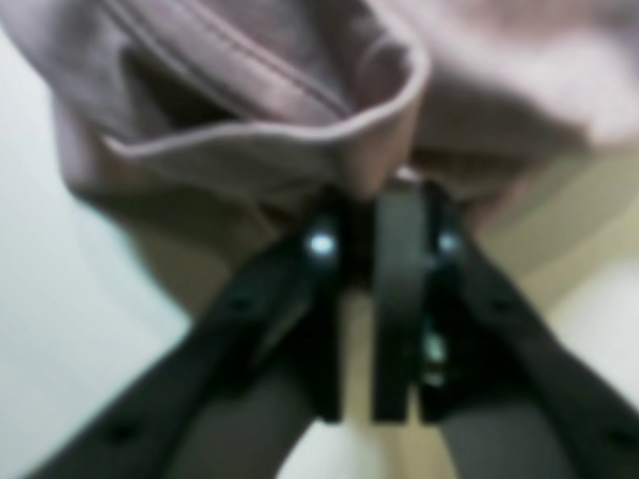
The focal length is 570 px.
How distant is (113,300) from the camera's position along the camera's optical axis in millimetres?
137

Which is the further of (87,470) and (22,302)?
(22,302)

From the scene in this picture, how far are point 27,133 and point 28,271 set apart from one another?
33 mm

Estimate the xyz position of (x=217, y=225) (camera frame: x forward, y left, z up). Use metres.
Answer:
(0.140, 0.024, 0.003)

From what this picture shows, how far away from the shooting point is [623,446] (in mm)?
58

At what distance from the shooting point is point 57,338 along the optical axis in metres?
0.135

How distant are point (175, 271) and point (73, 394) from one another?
0.035 m

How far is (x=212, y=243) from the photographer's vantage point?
0.139 metres

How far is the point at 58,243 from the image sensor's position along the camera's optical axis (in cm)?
14.0

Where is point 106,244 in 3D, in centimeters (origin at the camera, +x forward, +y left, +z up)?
(14.0, 4.9, -0.1)

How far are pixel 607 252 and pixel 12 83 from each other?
15.4cm

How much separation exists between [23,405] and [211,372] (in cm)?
8.3

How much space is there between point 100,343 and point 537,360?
10.1 cm

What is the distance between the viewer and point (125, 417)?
0.065 m

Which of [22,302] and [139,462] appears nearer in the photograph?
[139,462]

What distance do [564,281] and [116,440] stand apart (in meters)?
0.116

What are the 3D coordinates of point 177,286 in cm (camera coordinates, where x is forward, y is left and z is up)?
(13.7, 3.3, -1.1)

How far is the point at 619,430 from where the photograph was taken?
0.060 metres

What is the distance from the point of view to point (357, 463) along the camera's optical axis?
0.135m

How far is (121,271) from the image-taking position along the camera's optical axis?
0.454 ft
